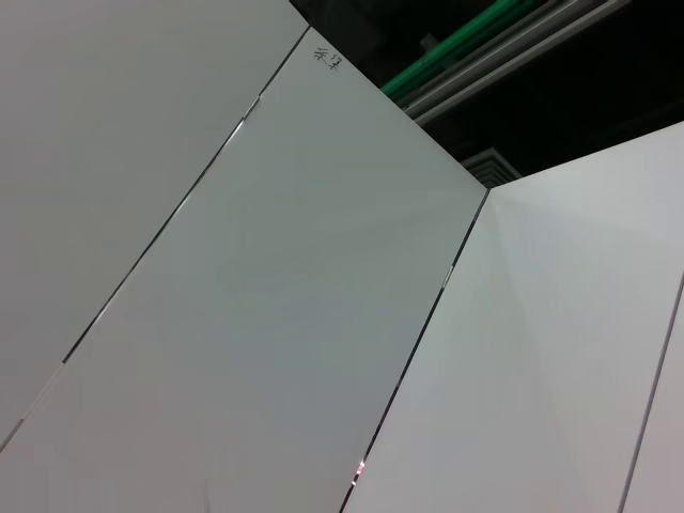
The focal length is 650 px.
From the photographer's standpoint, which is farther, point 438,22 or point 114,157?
point 438,22

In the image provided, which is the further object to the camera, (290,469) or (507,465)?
(290,469)

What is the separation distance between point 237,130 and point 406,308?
343mm

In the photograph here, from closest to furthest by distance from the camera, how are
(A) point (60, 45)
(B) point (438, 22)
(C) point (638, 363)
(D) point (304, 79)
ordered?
(C) point (638, 363)
(A) point (60, 45)
(D) point (304, 79)
(B) point (438, 22)

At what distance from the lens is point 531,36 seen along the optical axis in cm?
204.2

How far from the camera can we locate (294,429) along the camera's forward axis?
2.652 feet

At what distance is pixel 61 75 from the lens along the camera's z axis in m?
0.727

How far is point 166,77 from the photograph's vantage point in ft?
2.610

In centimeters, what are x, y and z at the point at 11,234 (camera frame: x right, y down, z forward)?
(-34.8, -2.4, 67.3)

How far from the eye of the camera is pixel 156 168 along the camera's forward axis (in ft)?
2.524

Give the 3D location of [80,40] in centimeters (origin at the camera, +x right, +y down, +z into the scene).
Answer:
(-30.7, -24.9, 74.7)

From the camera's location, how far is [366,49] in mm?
2592

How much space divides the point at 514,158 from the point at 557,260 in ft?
6.582

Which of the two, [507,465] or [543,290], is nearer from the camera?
[507,465]

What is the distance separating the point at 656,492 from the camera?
0.517m

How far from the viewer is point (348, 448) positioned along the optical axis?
84.5 cm

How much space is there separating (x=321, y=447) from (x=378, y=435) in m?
0.089

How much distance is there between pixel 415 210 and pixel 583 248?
270mm

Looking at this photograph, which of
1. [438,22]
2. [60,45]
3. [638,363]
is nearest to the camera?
[638,363]

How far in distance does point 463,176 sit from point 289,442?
503 mm

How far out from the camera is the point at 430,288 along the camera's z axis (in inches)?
38.00

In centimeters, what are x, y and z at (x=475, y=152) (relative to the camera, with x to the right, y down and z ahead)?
(54.3, -45.7, 279.8)

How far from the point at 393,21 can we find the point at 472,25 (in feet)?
1.130
